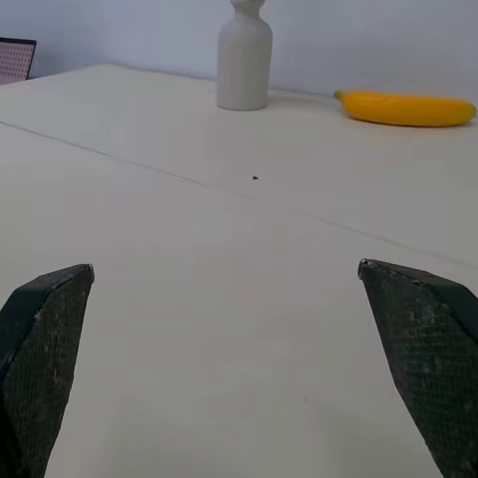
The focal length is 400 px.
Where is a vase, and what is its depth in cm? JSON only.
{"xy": [246, 56], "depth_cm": 55.4}
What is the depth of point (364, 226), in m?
0.30
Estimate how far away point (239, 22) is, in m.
0.54
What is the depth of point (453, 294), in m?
0.07
